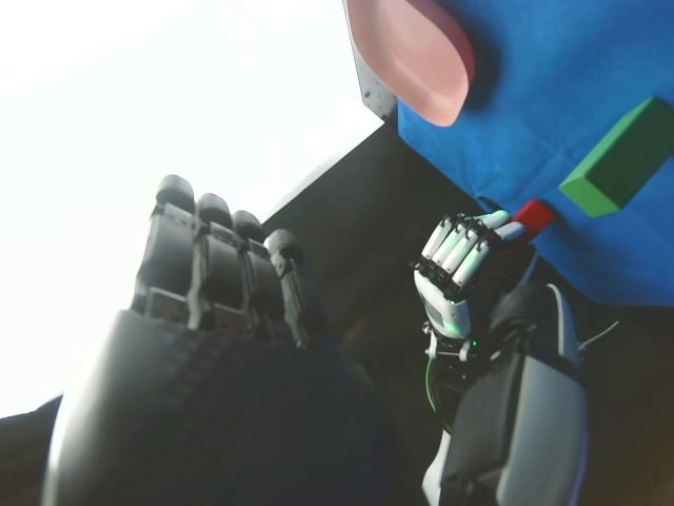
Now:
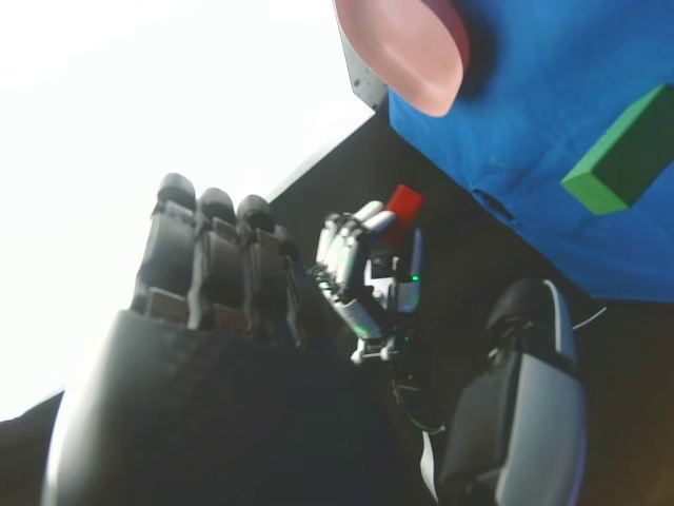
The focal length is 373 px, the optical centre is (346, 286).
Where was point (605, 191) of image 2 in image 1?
[598, 193]
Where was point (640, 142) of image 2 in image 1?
[631, 149]
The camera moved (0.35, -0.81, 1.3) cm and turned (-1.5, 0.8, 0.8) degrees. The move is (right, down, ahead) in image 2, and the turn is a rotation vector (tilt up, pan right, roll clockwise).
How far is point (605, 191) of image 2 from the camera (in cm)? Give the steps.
In image 1: (598, 193)
Lens distortion: too large to triangulate
Depth by eye ≈ 15.1 cm
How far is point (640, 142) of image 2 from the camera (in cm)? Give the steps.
In image 1: (631, 149)
Lens distortion: too large to triangulate
Depth by eye ≈ 14.8 cm
